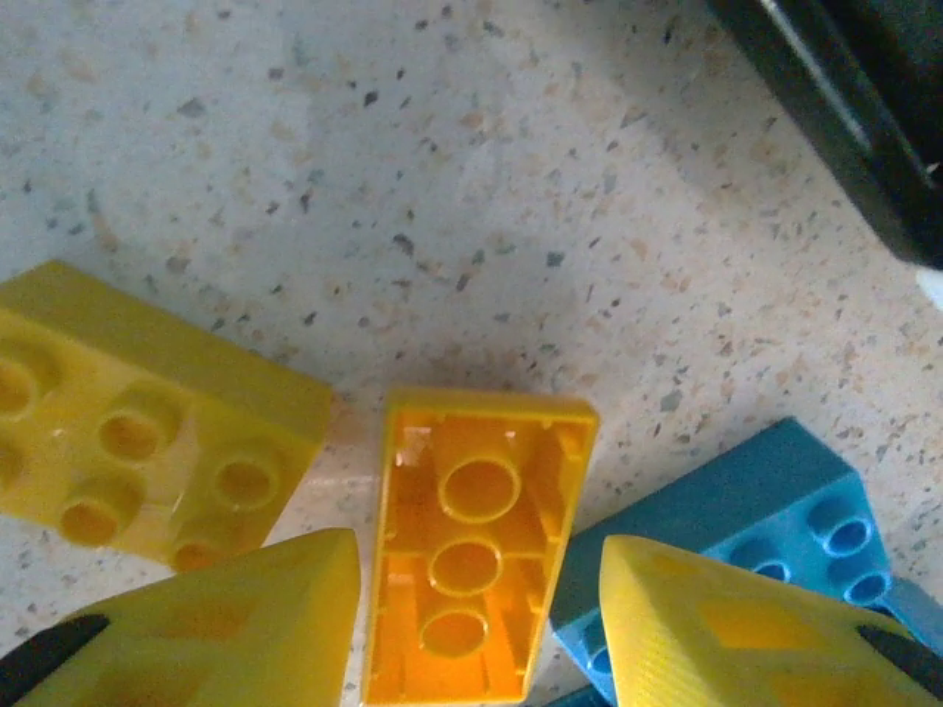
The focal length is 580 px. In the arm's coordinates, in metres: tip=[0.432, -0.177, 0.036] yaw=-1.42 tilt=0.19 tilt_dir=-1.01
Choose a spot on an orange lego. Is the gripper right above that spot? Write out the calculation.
Orange lego: at (472, 553)
Going straight down, the gripper lands at: (477, 555)
Error right in the image ≈ 0.000 m
Error up in the image ≈ -0.002 m
Image right, in the arm's axes = (cos(yaw), sin(yaw)) = (cos(-1.42), sin(-1.42)) = (0.150, -0.989)
Image up, in the arm's axes = (-sin(yaw), cos(yaw)) = (0.989, 0.150)
Move = error right × image right + error up × image up = 0.000 × (0.150, -0.989) + (-0.002) × (0.989, 0.150) = (-0.002, 0.000) m
Goal = tip + move = (0.432, -0.177) + (-0.002, 0.000) = (0.430, -0.177) m
Length of the move = √((-0.002)² + 0.000²) = 0.002 m
Lined up (within 0.02 m)? 0.002 < 0.02, so yes
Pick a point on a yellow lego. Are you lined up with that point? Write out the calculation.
Yellow lego: at (140, 427)
Going straight down, the gripper lands at: (477, 555)
Error right in the image ≈ -0.048 m
Error up in the image ≈ 0.026 m
Image right, in the arm's axes = (cos(yaw), sin(yaw)) = (cos(-1.42), sin(-1.42)) = (0.150, -0.989)
Image up, in the arm's axes = (-sin(yaw), cos(yaw)) = (0.989, 0.150)
Move = error right × image right + error up × image up = -0.048 × (0.150, -0.989) + 0.026 × (0.989, 0.150) = (0.019, 0.051) m
Goal = tip + move = (0.432, -0.177) + (0.019, 0.051) = (0.451, -0.126) m
Length of the move = √(0.019² + 0.051²) = 0.054 m
Lined up (within 0.02 m)? 0.054 ≥ 0.02, so no
